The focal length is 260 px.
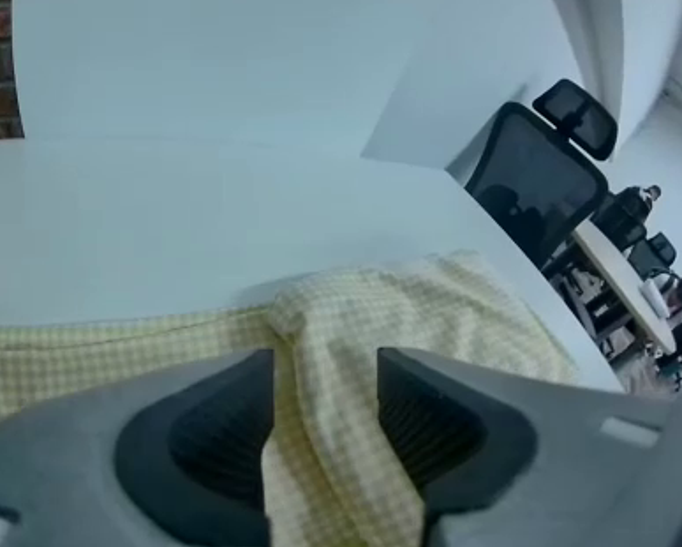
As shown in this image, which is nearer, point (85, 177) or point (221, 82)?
point (85, 177)

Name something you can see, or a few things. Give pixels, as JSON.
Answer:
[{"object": "pants", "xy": [473, 307]}]

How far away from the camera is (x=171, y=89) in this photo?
18.3cm

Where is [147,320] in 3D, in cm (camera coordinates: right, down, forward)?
(-10.6, 3.0, 12.9)

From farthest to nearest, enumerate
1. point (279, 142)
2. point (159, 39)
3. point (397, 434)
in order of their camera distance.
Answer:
point (279, 142) > point (159, 39) > point (397, 434)

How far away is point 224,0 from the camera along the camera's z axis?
0.14m

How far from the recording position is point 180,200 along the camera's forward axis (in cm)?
19.0

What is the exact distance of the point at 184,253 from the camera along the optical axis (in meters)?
0.17

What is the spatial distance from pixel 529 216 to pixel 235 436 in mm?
1103

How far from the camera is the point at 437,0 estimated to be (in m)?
0.21

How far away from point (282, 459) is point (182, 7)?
1.053 ft

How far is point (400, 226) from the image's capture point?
0.29 meters

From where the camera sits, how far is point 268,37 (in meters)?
0.18

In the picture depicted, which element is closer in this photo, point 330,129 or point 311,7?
point 311,7

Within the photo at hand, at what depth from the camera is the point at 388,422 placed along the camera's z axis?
100 millimetres

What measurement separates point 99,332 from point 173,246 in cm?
7.5

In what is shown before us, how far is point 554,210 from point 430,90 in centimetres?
67.4

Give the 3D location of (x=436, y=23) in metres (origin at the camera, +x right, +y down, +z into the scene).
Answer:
(0.211, -0.510, 0.388)
